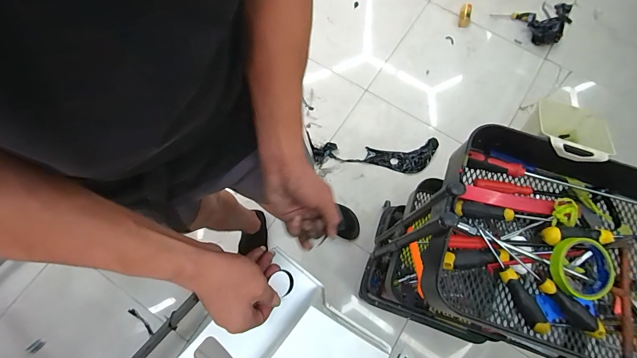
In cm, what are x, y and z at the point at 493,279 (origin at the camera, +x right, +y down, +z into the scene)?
(28.4, 16.3, 52.7)

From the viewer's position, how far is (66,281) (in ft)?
4.045

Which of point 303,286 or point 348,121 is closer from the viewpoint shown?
point 303,286

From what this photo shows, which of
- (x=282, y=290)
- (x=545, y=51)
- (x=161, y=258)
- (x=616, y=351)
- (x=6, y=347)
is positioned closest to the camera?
(x=161, y=258)

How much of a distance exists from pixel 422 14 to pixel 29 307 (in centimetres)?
205.8

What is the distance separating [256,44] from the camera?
342 mm

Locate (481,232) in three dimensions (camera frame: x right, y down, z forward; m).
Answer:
(0.262, 0.086, 0.521)

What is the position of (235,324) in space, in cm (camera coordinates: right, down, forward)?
(-9.1, 15.9, 35.6)

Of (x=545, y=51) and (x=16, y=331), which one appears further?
(x=545, y=51)

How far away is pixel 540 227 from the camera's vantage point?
55.0cm

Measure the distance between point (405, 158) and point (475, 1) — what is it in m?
0.998

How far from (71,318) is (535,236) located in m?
1.485

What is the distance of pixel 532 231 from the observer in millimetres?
559

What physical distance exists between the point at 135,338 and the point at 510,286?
129.3cm

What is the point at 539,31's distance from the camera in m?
1.524

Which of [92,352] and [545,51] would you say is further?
[545,51]

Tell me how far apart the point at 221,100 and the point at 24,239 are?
0.630 feet

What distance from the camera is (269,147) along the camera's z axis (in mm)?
400

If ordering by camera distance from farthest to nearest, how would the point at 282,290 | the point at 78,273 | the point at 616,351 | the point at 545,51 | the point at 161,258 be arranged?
1. the point at 545,51
2. the point at 78,273
3. the point at 616,351
4. the point at 282,290
5. the point at 161,258

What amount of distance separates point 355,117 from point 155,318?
1.080 m

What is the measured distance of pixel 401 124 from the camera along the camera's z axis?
1.333 meters

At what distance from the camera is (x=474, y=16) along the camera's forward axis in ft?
5.344

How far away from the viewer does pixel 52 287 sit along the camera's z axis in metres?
1.210
